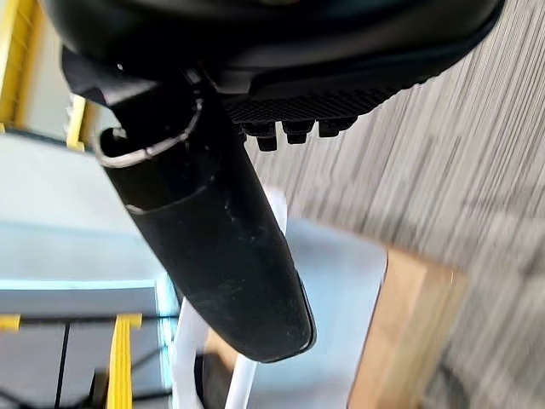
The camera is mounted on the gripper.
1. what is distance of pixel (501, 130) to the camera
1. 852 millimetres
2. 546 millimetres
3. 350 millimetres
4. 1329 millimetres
2
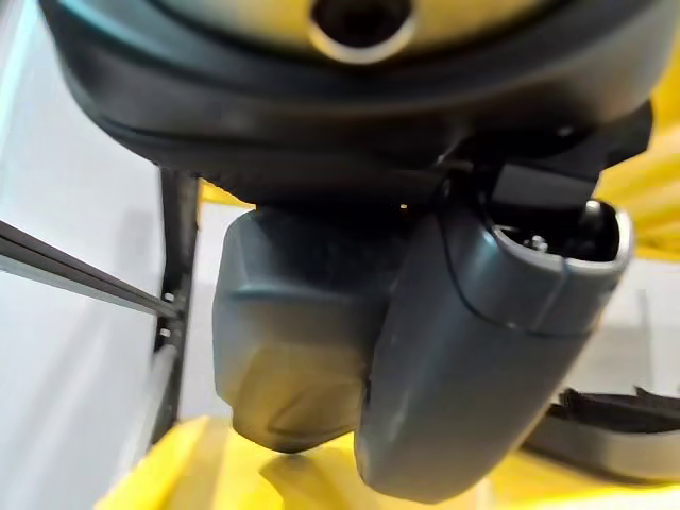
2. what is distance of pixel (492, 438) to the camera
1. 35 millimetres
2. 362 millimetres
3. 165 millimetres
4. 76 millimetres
4
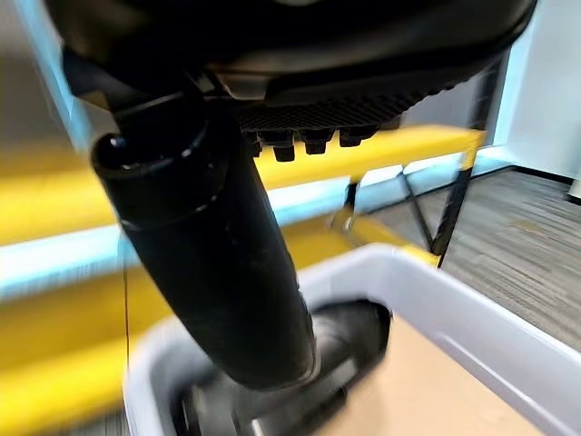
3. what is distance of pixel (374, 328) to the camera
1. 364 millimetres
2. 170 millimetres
1
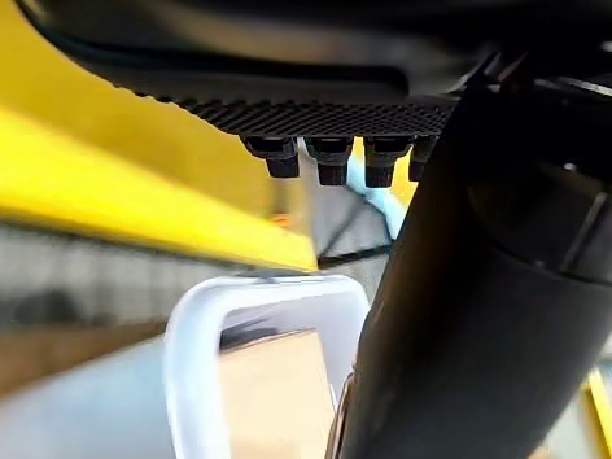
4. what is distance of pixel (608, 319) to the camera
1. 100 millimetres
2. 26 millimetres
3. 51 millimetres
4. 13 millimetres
3
